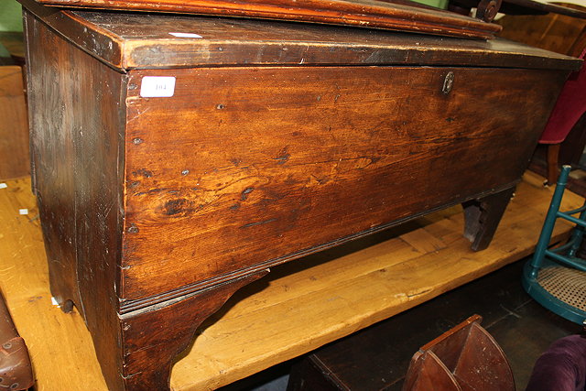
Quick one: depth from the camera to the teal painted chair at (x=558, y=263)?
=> Close to 262 centimetres.
